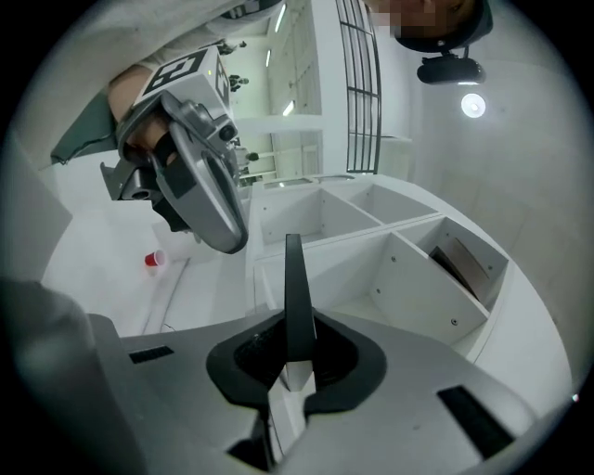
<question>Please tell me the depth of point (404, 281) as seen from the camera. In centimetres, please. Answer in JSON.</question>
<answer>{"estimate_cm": 29.6}</answer>
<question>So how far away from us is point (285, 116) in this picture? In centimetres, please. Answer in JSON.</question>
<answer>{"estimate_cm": 187.9}</answer>
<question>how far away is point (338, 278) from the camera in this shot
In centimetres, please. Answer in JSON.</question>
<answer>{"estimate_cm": 35.7}</answer>
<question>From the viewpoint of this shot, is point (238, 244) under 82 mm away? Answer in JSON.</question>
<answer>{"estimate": false}</answer>
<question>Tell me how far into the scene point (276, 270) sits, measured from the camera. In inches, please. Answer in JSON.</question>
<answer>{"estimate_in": 11.2}</answer>
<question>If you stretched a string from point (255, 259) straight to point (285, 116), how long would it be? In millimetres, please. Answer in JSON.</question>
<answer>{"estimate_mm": 2563}</answer>
